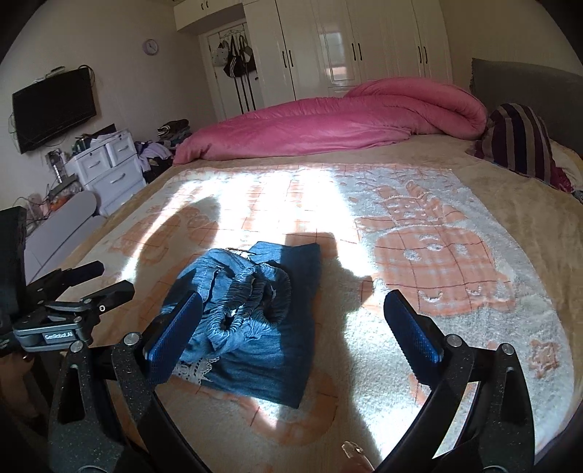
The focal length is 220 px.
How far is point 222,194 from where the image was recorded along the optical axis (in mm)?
602

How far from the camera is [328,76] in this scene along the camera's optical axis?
208.9 cm

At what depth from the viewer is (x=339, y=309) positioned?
0.257m

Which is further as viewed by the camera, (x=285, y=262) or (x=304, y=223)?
(x=304, y=223)

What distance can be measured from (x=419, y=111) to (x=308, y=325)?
1.085 metres

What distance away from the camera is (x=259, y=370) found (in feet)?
0.625

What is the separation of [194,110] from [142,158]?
1520 millimetres

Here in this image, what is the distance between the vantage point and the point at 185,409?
16.7 cm

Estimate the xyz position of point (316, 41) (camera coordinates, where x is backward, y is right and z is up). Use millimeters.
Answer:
(-1821, 274, 2139)

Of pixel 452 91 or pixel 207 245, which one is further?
pixel 452 91

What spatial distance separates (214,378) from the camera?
7.05 inches

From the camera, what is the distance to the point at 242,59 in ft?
8.147

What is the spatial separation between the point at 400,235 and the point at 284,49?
2.646 metres

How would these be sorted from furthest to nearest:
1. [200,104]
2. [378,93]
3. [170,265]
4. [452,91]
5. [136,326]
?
[200,104]
[378,93]
[452,91]
[170,265]
[136,326]

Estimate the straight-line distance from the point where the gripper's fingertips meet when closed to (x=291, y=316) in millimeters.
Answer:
124

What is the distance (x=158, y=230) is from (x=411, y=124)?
1.074m

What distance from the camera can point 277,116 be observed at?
1.060 meters

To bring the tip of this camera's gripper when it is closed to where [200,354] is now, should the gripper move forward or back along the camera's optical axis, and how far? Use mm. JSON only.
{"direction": "forward", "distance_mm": 53}

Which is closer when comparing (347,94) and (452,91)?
(452,91)

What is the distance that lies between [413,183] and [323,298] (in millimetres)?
367

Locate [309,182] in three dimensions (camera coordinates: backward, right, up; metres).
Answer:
(-0.566, 0.045, 0.126)

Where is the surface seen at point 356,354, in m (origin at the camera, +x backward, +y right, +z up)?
(-0.202, 0.067, -0.129)

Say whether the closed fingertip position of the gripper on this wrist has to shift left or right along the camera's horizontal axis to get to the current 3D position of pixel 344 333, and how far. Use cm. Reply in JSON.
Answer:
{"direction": "right", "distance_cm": 5.8}

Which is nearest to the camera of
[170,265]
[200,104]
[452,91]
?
[170,265]

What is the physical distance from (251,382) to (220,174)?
68.3 centimetres

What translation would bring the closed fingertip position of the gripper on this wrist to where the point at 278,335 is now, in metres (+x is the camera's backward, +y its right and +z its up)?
(-0.096, -0.015, -0.076)

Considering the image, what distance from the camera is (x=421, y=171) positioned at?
0.541 meters
